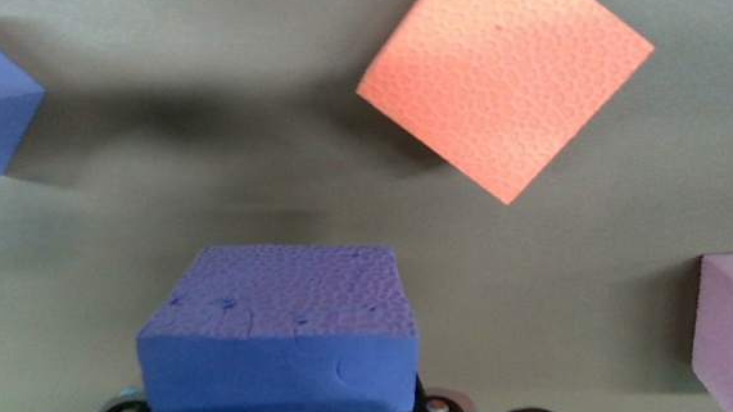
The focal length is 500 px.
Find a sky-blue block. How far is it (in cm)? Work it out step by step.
Location: (279, 352)
Edges: (141, 364), (416, 364)
Size in pixels = 416 − 141 = 275 px
Physical size ≈ 6.1 cm
Depth = focal length × physical size / size in pixels = 500 × 6.1 / 275 = 11.1 cm
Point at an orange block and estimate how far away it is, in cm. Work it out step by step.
Location: (503, 57)
Edges: (418, 0), (579, 127)
Size in pixels = √((579 − 418)² + (127 − 0)²) = 205 px
Physical size ≈ 5.9 cm
Depth = focal length × physical size / size in pixels = 500 × 5.9 / 205 = 14.4 cm
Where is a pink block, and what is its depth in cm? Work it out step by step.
Location: (715, 335)
Edges: (714, 256), (714, 397)
Size in pixels = 397 − 256 = 141 px
Physical size ≈ 5.5 cm
Depth = focal length × physical size / size in pixels = 500 × 5.5 / 141 = 19.5 cm
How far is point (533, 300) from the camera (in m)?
0.225
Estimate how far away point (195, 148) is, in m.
0.228
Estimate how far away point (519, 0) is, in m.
0.133
